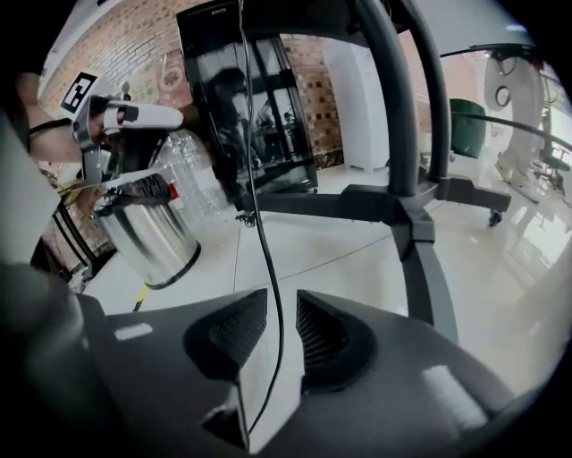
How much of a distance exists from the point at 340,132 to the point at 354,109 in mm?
296

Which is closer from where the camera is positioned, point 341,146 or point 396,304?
point 396,304

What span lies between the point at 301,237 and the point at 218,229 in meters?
0.359

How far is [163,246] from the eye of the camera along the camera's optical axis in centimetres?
28.8

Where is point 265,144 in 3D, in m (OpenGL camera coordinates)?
(-0.075, 0.318, -0.469)

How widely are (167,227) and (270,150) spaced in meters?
0.439

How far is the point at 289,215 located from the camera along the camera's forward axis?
0.477m

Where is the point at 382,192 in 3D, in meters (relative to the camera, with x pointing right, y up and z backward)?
(0.171, 0.061, -0.204)

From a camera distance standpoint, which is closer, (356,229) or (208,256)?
(356,229)

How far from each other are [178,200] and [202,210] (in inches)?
6.13

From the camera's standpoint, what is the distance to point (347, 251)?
276mm

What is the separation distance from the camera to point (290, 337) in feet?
0.538

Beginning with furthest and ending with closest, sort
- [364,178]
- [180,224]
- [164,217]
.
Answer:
[364,178] > [180,224] > [164,217]

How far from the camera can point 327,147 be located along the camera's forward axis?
869 mm

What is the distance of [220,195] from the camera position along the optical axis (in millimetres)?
607

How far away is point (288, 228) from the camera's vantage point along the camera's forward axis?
40.7cm

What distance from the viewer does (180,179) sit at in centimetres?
40.0

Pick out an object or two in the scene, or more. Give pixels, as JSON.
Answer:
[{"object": "cable", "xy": [269, 269]}]
